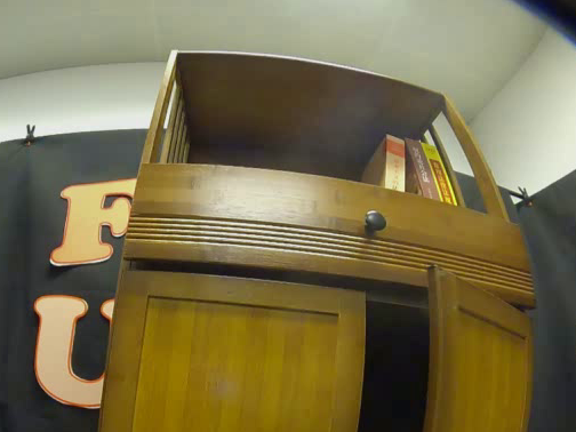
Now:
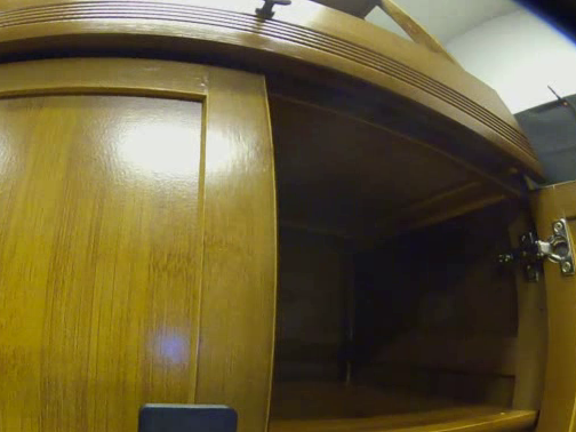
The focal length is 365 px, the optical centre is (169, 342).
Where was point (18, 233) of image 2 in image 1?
[263, 382]
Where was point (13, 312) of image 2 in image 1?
[261, 413]
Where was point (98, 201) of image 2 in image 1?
[294, 370]
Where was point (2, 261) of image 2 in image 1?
[257, 393]
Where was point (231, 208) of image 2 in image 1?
[343, 372]
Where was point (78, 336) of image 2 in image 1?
[285, 422]
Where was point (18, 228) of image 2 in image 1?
[263, 379]
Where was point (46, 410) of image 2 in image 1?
out of view
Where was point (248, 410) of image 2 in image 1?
out of view
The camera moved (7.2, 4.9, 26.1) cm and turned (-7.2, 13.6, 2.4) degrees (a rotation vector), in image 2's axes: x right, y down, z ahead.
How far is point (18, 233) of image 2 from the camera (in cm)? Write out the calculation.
Same point in image 1: (263, 382)
Lens distortion: too large to triangulate
Depth by eye ≈ 13.9 cm
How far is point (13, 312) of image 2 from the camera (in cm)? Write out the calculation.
Same point in image 1: (261, 413)
Lens distortion: too large to triangulate
Depth by eye ≈ 13.9 cm
